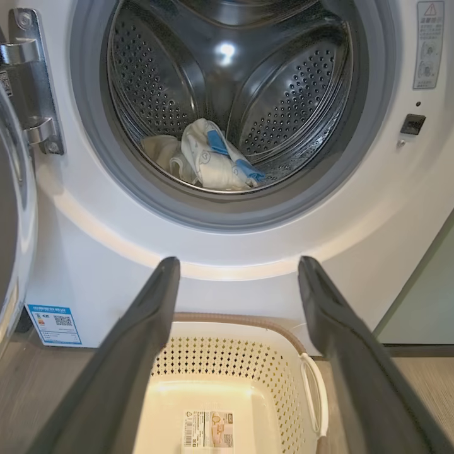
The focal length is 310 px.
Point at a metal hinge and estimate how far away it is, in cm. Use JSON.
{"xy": [17, 60], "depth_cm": 26.0}
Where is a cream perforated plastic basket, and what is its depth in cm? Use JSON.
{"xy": [233, 366], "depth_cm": 54.4}
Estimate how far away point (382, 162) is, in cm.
36.4
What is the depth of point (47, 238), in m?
0.396
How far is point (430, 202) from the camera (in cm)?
38.1
